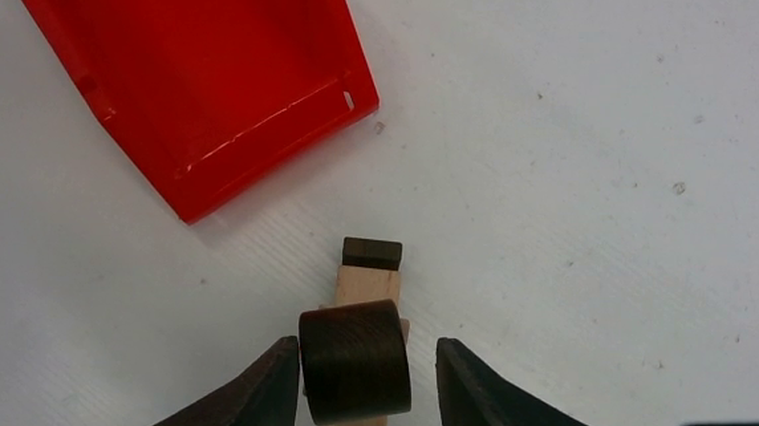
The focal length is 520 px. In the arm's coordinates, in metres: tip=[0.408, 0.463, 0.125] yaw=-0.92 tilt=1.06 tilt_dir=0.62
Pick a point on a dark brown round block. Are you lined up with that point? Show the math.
Dark brown round block: at (356, 372)
Going straight down, the gripper lands at: (372, 336)
Error right in the image ≈ -0.004 m
Error up in the image ≈ -0.011 m
Image right, in the arm's axes = (cos(yaw), sin(yaw)) = (cos(-0.92), sin(-0.92)) = (0.606, -0.796)
Image up, in the arm's axes = (-sin(yaw), cos(yaw)) = (0.796, 0.606)
Move = error right × image right + error up × image up = -0.004 × (0.606, -0.796) + (-0.011) × (0.796, 0.606) = (-0.011, -0.003) m
New position = tip + move = (0.408, 0.463) + (-0.011, -0.003) = (0.397, 0.460) m
Distance to move = √((-0.011)² + (-0.003)²) = 0.011 m
Lined up (within 0.02 m)? 0.011 < 0.02, so yes
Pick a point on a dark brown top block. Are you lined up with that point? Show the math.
Dark brown top block: at (364, 252)
Going straight down, the gripper lands at: (372, 336)
Error right in the image ≈ 0.000 m
Error up in the image ≈ 0.048 m
Image right, in the arm's axes = (cos(yaw), sin(yaw)) = (cos(-0.92), sin(-0.92)) = (0.606, -0.796)
Image up, in the arm's axes = (-sin(yaw), cos(yaw)) = (0.796, 0.606)
Move = error right × image right + error up × image up = 0.000 × (0.606, -0.796) + 0.048 × (0.796, 0.606) = (0.038, 0.029) m
New position = tip + move = (0.408, 0.463) + (0.038, 0.029) = (0.446, 0.492) m
Distance to move = √(0.038² + 0.029²) = 0.048 m
Lined up (within 0.02 m)? 0.048 ≥ 0.02, so no
